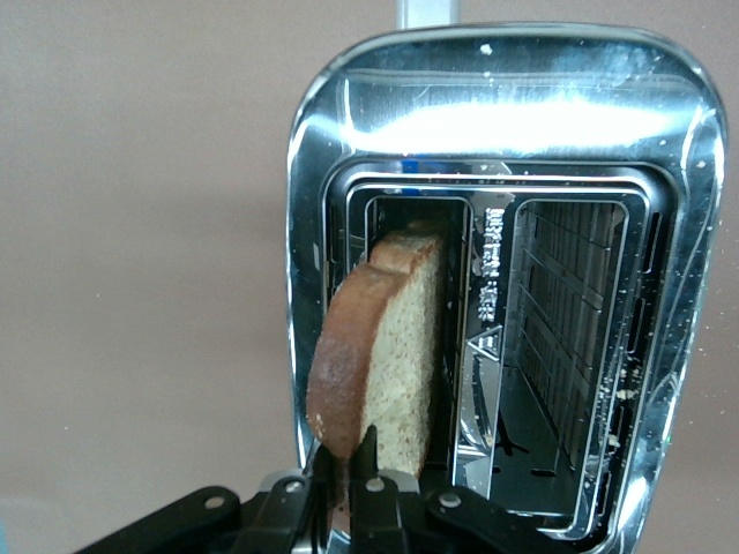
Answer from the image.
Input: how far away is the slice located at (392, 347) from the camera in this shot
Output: 14.4 cm
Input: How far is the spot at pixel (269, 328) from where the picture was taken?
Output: 37.2 cm
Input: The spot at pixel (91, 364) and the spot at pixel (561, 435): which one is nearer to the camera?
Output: the spot at pixel (561, 435)
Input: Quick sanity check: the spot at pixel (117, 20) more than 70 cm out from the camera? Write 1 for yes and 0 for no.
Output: 0
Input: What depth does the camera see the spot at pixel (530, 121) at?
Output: 14.1 cm
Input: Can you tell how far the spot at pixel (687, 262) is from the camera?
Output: 15.1 cm
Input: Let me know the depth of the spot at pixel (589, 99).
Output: 13.8 cm
